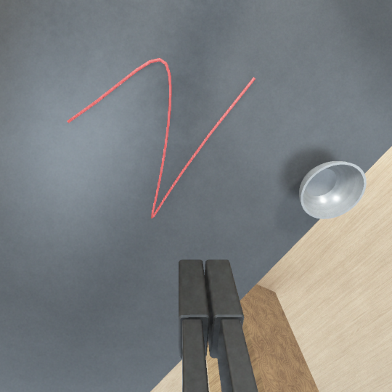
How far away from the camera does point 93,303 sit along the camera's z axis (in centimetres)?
44.0

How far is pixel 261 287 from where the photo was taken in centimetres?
174.1

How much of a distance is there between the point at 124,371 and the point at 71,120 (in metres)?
0.560

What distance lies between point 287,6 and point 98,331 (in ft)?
1.936

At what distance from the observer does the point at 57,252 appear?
14.97 inches

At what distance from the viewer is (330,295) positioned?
1.853 m

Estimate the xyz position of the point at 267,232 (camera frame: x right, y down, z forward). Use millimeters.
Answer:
(111, 58, 391)

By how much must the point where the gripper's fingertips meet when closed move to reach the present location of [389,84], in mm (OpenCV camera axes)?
(223, -166, 198)

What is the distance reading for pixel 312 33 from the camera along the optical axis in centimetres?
27.0

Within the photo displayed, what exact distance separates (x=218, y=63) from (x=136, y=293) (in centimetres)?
38.6

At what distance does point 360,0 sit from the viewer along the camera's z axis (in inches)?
10.23

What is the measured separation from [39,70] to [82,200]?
0.549 ft

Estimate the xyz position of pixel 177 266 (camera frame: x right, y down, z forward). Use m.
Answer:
(-0.032, 0.120, 0.412)

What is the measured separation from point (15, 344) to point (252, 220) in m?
0.544

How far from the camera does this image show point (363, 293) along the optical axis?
6.114 feet

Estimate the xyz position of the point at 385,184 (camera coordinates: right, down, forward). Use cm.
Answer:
(105.6, -6.7, 143.8)

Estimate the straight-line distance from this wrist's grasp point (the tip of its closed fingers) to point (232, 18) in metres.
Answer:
0.270

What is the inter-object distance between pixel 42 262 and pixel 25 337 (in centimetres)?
21.4

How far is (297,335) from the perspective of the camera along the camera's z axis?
6.756ft

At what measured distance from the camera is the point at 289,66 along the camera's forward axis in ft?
0.929

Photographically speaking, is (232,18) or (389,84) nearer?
(232,18)
